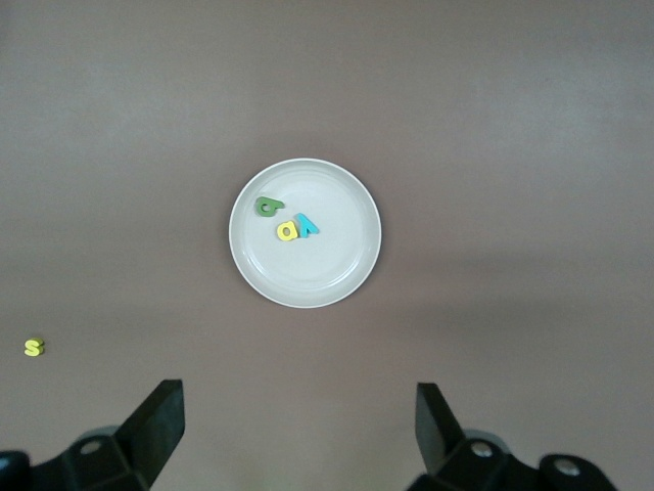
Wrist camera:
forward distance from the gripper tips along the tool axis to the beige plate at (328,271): 0.383 m
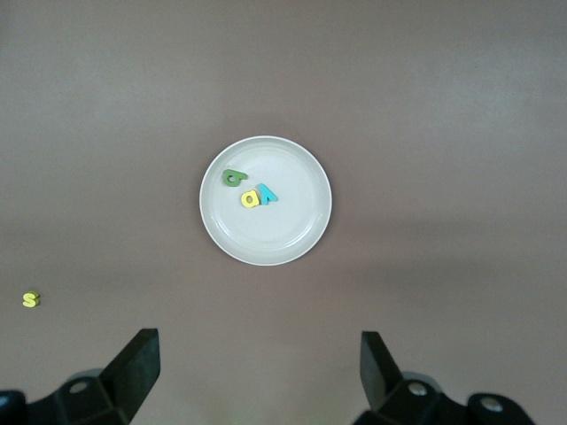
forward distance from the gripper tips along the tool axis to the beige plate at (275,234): 0.382 m
